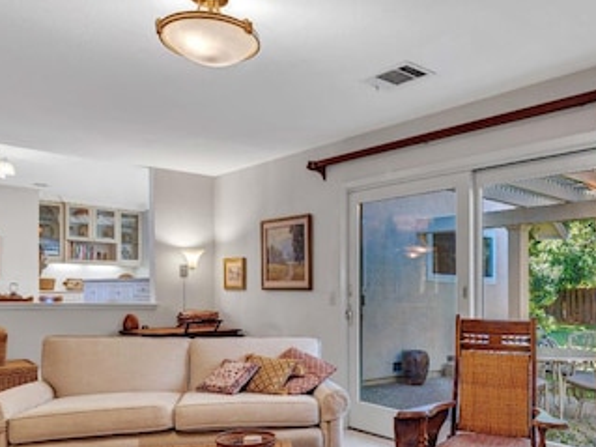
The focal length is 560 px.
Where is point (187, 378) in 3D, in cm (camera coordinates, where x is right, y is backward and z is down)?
(-74, -401, 108)

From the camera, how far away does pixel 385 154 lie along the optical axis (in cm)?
459

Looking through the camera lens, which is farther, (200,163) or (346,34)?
(200,163)

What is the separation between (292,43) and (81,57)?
4.05 feet

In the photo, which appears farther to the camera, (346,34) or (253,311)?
(253,311)

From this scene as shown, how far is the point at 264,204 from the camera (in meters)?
5.97

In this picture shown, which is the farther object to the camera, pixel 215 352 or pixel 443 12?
pixel 215 352

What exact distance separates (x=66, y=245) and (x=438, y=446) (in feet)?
26.1

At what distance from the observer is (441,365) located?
162 inches

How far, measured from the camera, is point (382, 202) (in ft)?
15.5

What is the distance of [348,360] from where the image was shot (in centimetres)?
481

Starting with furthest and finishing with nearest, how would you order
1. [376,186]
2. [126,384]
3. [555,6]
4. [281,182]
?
[281,182], [376,186], [126,384], [555,6]

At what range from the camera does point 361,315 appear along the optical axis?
15.7 feet

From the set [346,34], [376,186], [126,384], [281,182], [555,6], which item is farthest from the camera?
[281,182]

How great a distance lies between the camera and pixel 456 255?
3.97 m

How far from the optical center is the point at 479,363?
310 centimetres

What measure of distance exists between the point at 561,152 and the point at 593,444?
1.84m

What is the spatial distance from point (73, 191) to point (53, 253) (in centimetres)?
124

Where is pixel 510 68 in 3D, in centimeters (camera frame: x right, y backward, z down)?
(128, -331, -93)

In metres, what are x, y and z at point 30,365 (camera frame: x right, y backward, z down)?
(-2.23, -5.20, 1.24)

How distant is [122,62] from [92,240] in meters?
6.59

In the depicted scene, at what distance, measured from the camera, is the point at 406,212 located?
14.8ft

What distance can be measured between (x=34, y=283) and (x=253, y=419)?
609 cm
